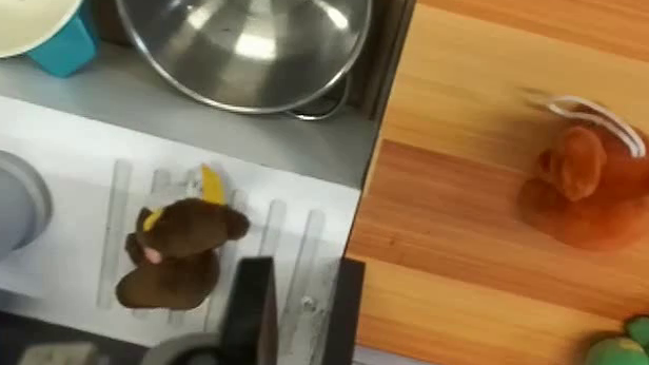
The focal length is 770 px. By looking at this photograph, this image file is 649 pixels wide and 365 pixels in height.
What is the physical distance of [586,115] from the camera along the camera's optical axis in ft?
0.937

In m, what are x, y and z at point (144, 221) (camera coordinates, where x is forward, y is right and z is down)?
(0.326, -0.075, 0.016)

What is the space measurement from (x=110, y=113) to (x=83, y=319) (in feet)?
0.354

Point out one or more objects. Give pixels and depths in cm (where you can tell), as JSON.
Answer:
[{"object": "dark brown plush", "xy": [176, 251], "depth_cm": 32.3}, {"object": "reddish-brown plush", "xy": [604, 183]}]

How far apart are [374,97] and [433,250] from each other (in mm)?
94

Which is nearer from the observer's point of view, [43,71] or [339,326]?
[339,326]

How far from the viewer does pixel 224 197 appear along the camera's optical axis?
14.01 inches

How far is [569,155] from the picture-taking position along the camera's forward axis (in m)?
0.269

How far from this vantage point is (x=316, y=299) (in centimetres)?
37.1

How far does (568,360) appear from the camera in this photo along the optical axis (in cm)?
36.8

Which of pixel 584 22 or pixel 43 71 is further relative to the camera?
pixel 43 71

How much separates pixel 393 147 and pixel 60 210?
6.31 inches

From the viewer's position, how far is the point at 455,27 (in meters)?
0.310

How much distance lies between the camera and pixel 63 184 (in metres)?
0.365

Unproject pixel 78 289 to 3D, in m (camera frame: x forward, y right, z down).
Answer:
(0.387, -0.121, 0.053)

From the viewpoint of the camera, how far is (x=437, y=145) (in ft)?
1.084
